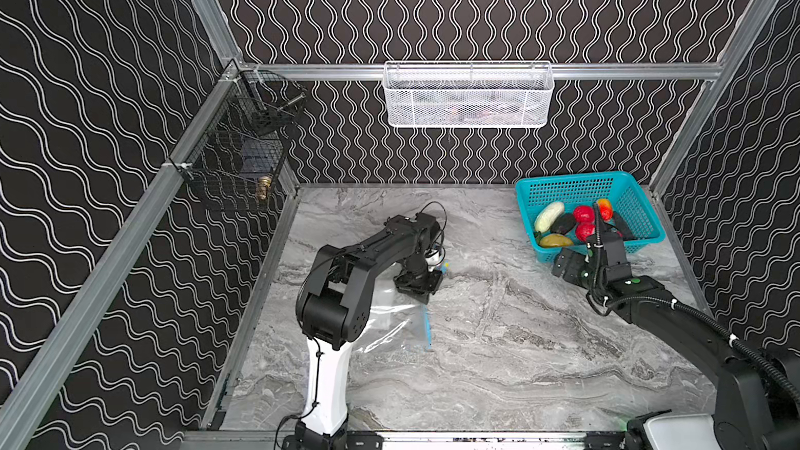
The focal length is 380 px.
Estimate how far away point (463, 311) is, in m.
0.960
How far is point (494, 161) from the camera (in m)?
1.207
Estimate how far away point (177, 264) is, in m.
0.751
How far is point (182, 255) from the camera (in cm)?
76.7
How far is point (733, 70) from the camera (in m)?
0.928
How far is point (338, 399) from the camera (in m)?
0.645
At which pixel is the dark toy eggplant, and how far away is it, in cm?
(563, 225), 108.2 cm
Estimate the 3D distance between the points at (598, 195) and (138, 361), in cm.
114.8
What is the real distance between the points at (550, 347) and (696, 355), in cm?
42.2
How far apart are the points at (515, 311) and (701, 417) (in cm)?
46.9
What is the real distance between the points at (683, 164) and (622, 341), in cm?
58.8
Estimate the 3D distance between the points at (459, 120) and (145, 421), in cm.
85.4
